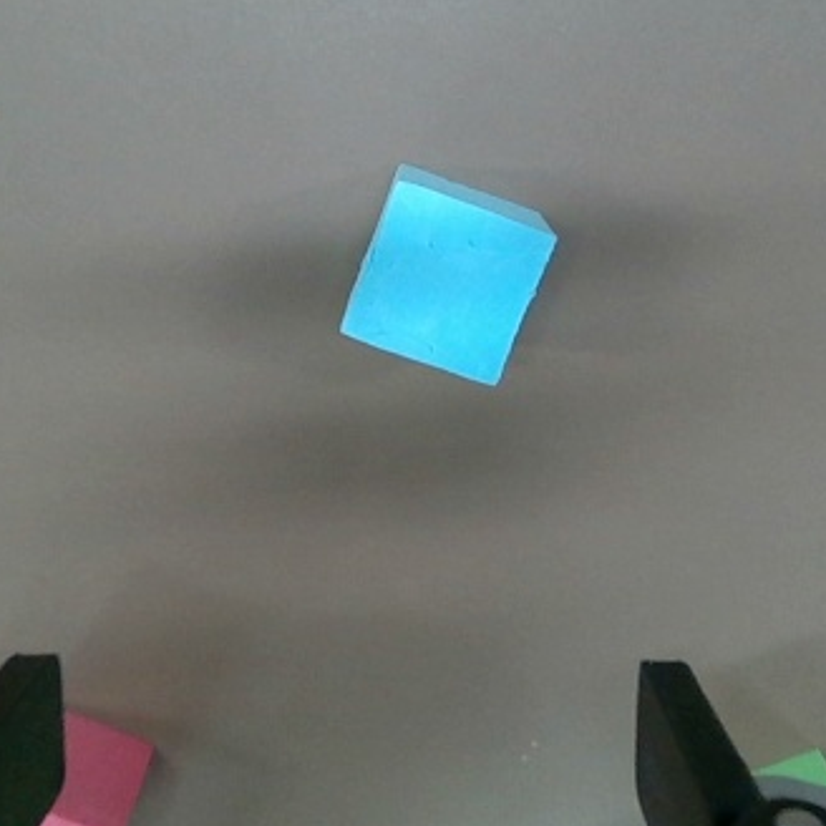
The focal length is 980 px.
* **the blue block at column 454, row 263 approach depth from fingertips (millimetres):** 188
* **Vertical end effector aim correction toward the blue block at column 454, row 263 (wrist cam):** up
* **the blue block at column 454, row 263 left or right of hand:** right
